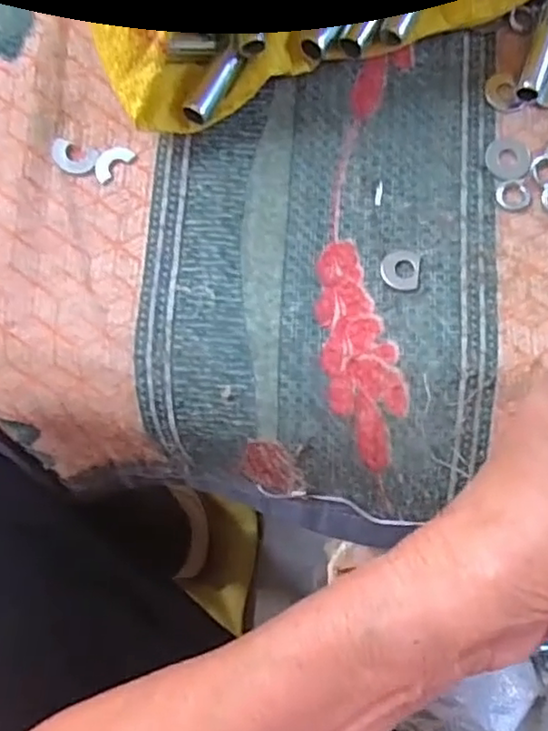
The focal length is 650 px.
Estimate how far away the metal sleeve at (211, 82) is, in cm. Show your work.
Edge pixels: (236, 51), (191, 123)
Physical size ≈ 3.4 cm
Size in the image = √((236 − 191)² + (123 − 51)²) = 85 px
Distance from the camera = focal length × physical size ÷ size in the image = 650 × 3.4 ÷ 85 = 26.0 cm
